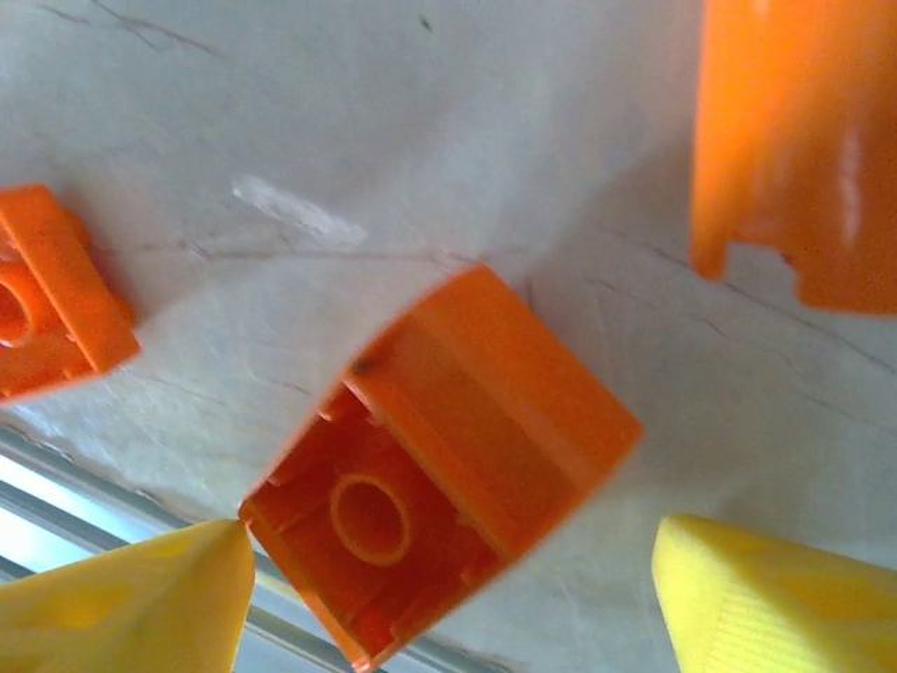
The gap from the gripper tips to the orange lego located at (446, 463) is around 32 millimetres.
